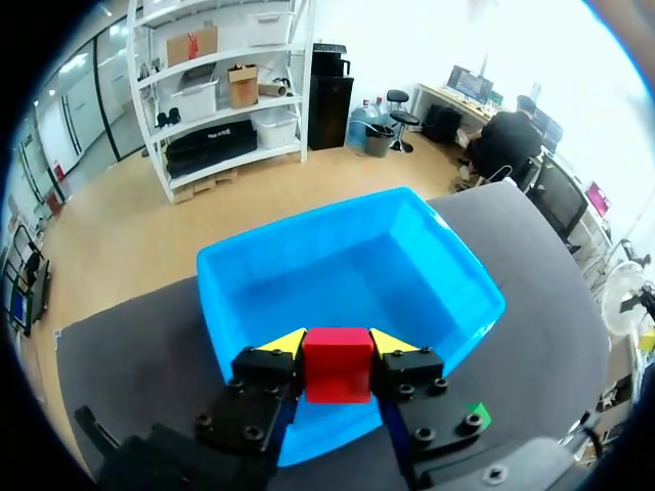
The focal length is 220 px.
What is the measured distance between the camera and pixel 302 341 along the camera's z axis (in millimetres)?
98

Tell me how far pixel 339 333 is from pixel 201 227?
52.88 inches

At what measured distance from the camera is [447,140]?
2274mm

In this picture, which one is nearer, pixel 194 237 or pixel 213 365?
pixel 213 365

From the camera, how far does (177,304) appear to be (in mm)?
190

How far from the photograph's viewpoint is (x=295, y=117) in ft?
4.431

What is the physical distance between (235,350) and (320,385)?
0.241ft

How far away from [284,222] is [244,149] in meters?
1.511

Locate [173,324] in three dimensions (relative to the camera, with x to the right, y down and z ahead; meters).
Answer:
(-0.180, 0.082, 0.175)

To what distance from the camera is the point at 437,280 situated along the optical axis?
22.4 cm

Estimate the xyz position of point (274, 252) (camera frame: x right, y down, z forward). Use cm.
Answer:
(-5.7, 0.2, 19.0)

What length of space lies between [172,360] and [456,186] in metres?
2.123

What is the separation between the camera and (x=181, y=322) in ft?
0.588

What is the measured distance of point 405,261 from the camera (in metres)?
0.252

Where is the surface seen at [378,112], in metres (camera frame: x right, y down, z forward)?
(0.387, -1.312, 1.715)

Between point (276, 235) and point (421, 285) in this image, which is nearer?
point (276, 235)

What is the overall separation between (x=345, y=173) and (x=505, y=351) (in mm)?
1575

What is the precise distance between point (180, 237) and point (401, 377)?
140.9 centimetres

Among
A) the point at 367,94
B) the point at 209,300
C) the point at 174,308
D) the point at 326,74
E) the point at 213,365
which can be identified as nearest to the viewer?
the point at 209,300

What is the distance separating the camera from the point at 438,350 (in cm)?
17.8

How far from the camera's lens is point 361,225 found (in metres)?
0.229

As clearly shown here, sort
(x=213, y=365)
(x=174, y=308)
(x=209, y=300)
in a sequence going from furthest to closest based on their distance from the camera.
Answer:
(x=174, y=308) → (x=213, y=365) → (x=209, y=300)

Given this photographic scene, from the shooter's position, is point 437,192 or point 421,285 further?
point 437,192
